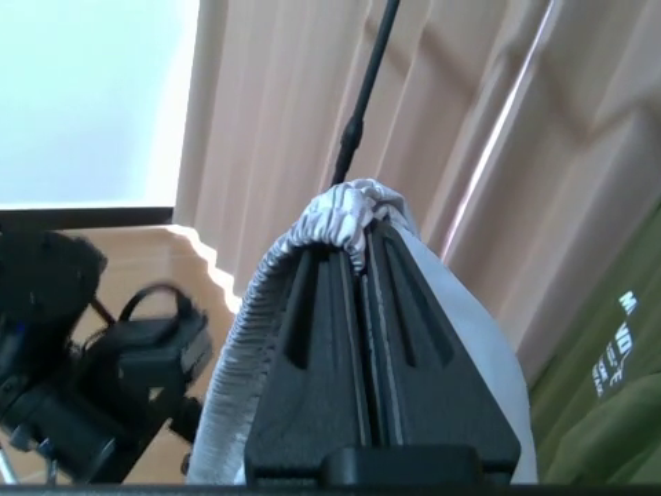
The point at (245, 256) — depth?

144.4 cm

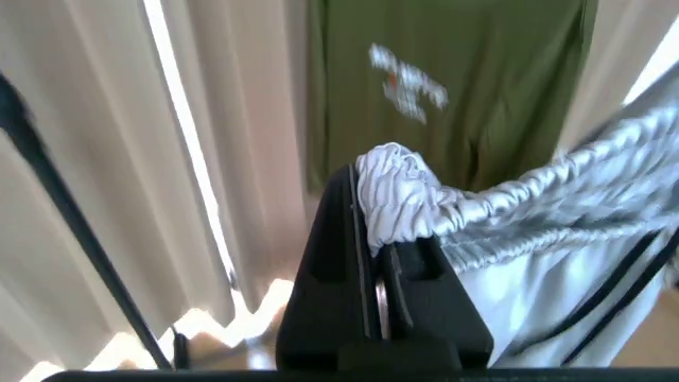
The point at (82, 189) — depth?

64.2 cm

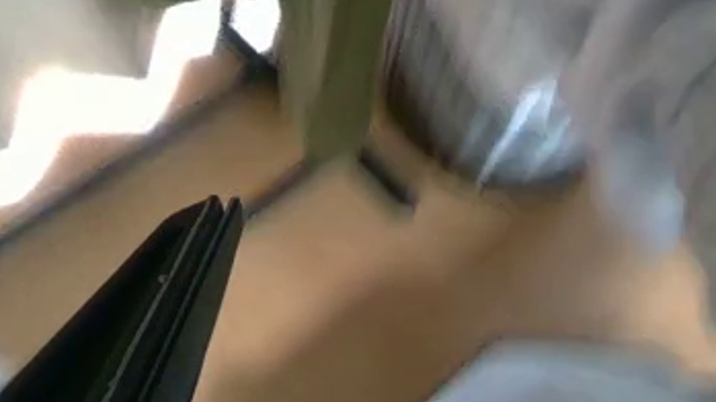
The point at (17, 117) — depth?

86.9 cm

